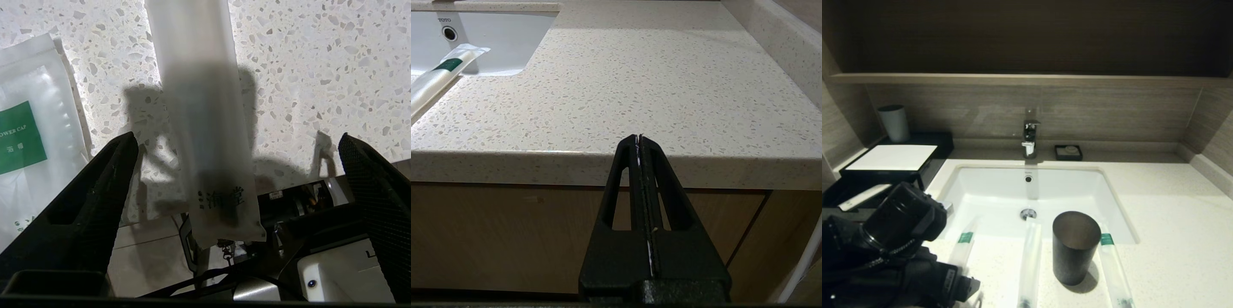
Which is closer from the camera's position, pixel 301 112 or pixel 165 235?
pixel 301 112

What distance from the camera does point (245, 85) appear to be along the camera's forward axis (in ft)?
0.466

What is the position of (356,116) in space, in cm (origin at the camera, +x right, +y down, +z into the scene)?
(8.1, -2.0, 14.7)

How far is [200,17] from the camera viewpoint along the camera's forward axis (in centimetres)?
12.8

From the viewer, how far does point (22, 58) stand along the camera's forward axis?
128 millimetres

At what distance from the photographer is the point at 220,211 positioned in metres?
0.136

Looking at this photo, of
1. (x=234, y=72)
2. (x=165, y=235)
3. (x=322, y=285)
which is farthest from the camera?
(x=165, y=235)

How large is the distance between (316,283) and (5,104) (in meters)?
0.324

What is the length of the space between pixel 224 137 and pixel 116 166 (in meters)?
0.054

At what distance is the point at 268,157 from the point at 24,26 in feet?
0.439

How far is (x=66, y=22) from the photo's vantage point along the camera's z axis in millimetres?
134

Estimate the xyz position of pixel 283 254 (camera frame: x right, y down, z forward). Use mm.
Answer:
(97, 124, 339)

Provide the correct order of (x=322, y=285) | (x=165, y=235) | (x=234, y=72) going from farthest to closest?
(x=165, y=235), (x=322, y=285), (x=234, y=72)

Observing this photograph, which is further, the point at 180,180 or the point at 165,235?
the point at 165,235

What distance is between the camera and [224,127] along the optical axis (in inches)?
5.19

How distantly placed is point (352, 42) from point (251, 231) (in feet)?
0.362

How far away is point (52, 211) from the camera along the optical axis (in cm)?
7.8

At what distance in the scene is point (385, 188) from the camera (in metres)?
0.085

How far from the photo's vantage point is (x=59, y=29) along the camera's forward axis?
0.134 meters

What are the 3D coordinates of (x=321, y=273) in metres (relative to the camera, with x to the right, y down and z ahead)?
(0.128, 0.131, 0.297)

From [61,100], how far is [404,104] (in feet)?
0.572

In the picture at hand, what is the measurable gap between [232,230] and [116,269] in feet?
3.441
